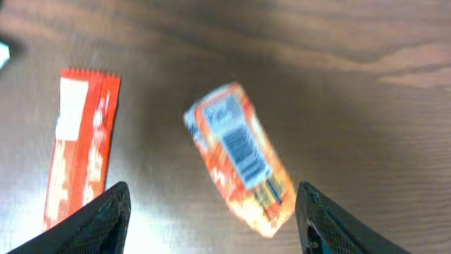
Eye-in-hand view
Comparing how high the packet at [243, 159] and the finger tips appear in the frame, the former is higher.
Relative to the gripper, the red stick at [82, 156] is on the left.
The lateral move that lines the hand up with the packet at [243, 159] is 1.6 centimeters to the right.
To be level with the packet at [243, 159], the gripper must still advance 3.2 centimeters.
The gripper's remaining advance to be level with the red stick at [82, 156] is 5.4 centimeters.
